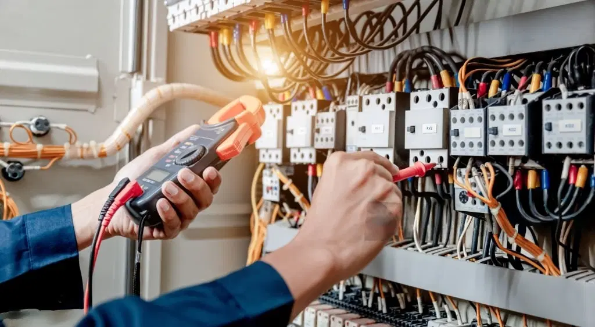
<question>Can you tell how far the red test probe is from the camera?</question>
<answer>109.4 cm</answer>
